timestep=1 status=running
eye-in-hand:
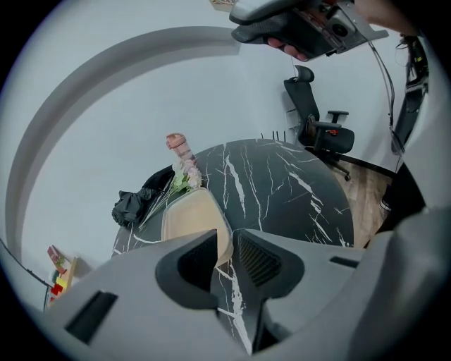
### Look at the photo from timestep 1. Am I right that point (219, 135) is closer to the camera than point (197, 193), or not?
Nope.

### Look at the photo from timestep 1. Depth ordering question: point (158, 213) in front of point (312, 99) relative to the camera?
Yep.

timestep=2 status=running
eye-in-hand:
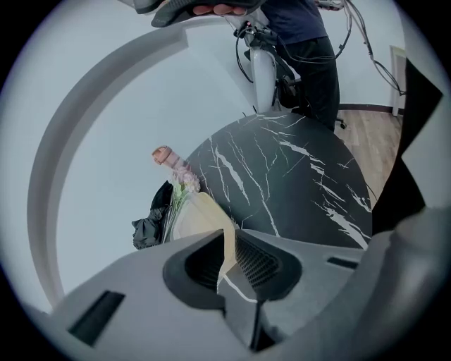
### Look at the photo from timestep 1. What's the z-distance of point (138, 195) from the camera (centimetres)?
Around 36.8 cm.

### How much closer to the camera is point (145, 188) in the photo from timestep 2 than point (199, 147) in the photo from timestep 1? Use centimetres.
14.1 cm.

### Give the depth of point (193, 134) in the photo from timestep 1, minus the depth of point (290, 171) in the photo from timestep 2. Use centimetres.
45.6 cm.

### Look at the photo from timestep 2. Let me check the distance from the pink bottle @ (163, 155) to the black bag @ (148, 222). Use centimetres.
Around 30.0 cm.

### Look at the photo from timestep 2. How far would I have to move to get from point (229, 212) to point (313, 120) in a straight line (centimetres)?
Around 28.4 cm.

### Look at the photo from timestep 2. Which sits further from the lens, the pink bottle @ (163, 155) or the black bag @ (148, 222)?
The pink bottle.

